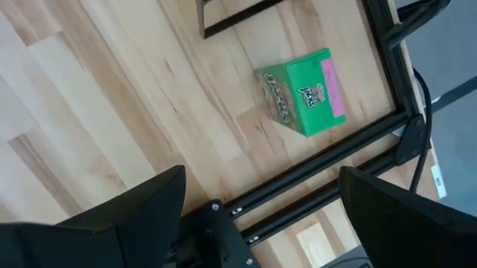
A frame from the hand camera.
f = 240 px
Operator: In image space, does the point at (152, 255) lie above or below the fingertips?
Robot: Below.
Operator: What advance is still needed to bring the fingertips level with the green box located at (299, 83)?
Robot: About 12.1 cm.
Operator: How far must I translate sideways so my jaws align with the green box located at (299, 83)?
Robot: 4.2 cm right.
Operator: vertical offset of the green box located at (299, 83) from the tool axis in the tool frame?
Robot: 2.5 cm up.
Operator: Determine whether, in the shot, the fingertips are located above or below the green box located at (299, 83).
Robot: Below.
